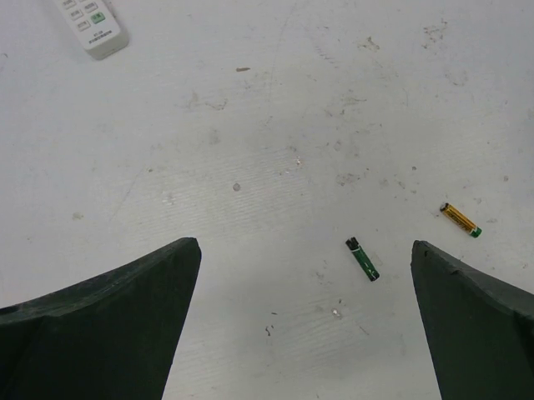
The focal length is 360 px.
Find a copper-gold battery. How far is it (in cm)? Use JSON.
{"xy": [450, 212], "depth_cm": 33.7}
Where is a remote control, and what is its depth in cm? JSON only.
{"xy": [96, 28], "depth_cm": 30.2}
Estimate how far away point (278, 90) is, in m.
0.335
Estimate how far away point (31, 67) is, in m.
0.312
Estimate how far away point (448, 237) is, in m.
0.342
